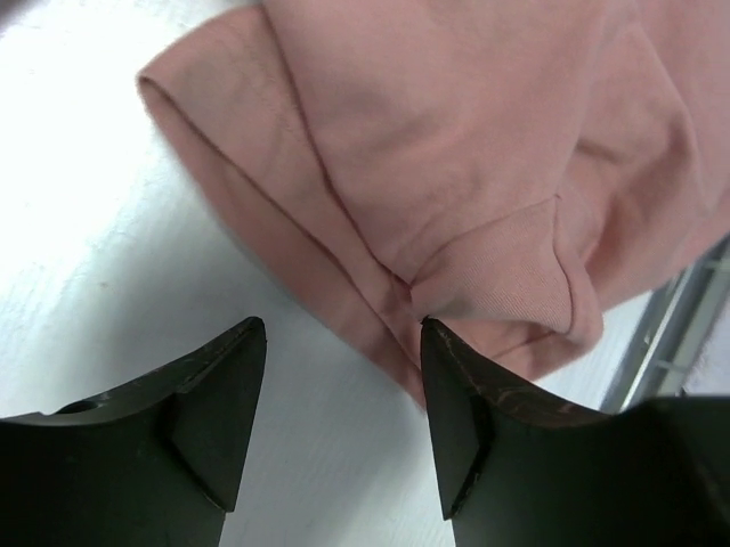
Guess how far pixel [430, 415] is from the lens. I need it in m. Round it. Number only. 0.13
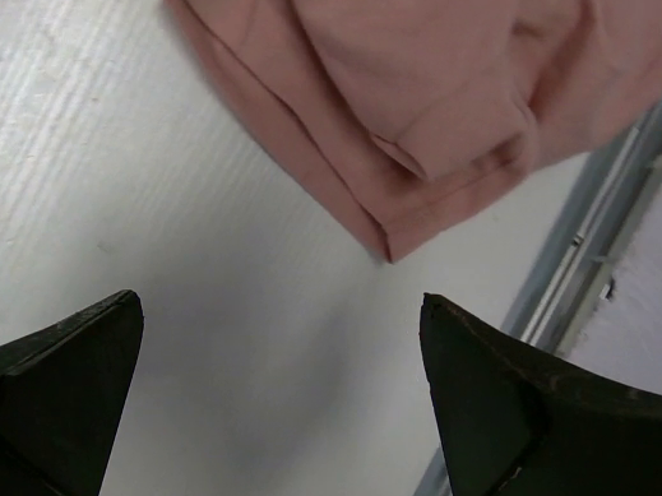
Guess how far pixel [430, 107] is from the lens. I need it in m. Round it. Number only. 0.19
